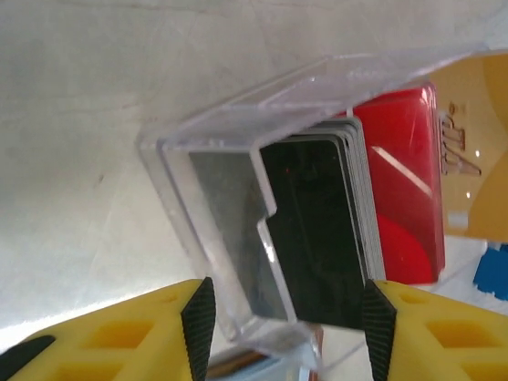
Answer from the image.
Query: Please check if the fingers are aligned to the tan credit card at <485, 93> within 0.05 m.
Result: No.
